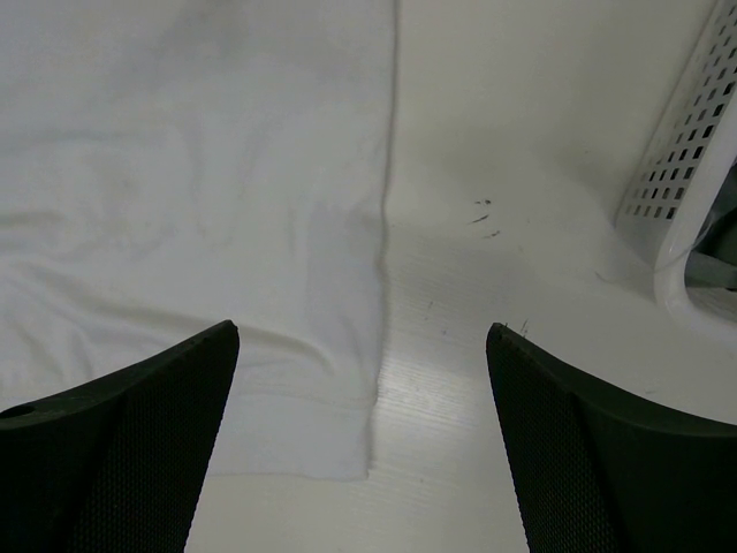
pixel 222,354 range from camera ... 0.136m
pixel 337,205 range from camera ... 0.286m
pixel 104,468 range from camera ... 0.078m
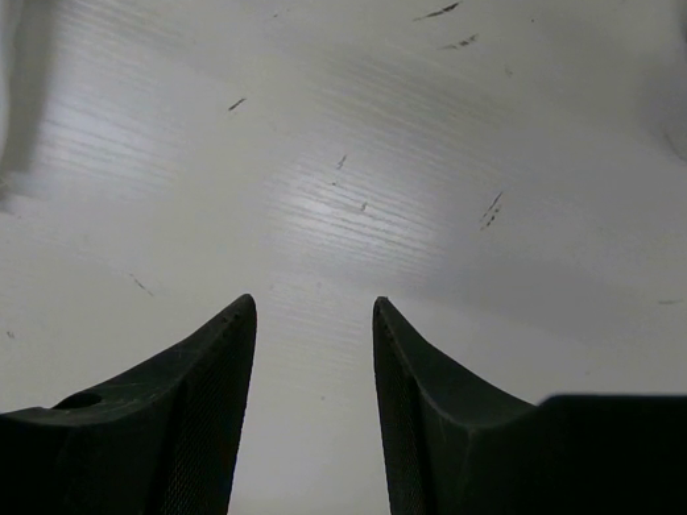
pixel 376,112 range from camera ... 0.196m
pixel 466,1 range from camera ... 0.176m
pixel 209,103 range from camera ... 0.188m
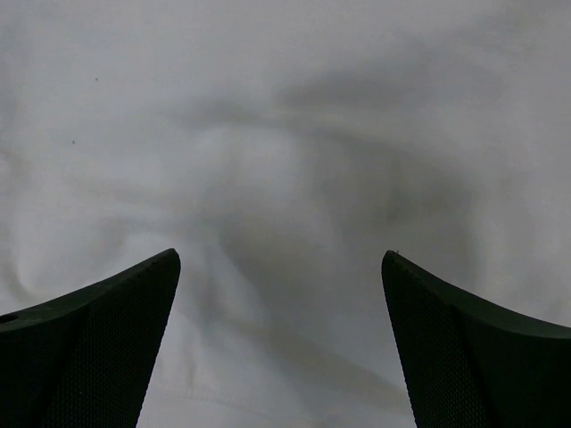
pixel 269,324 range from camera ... 0.192m
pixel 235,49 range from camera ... 0.152m
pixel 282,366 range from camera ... 0.200m
